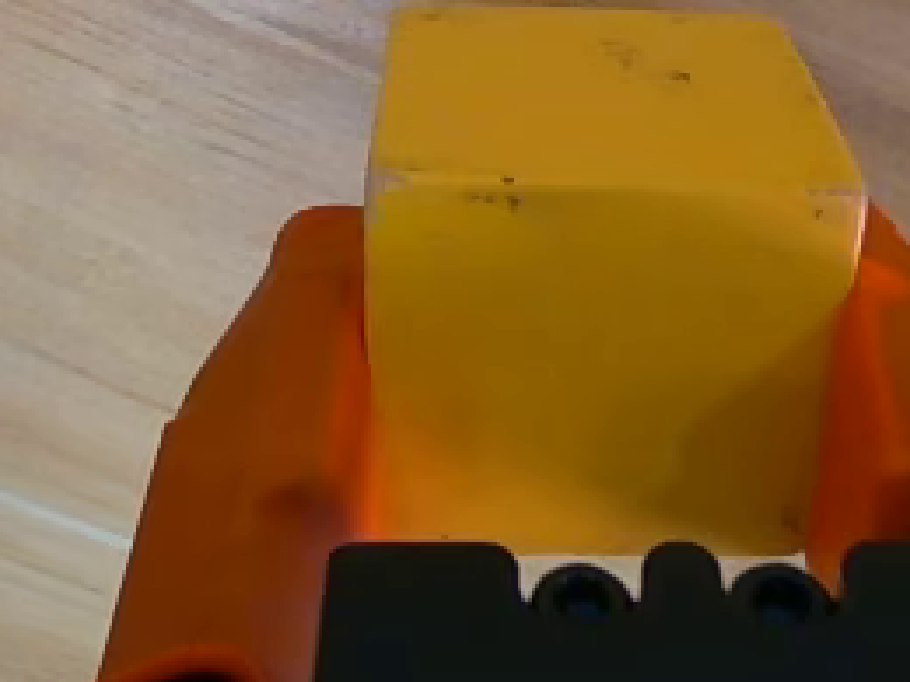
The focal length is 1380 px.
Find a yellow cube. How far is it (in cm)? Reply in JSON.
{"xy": [614, 194], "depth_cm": 11.4}
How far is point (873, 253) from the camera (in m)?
0.126
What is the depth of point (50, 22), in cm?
19.5
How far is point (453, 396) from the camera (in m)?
0.124
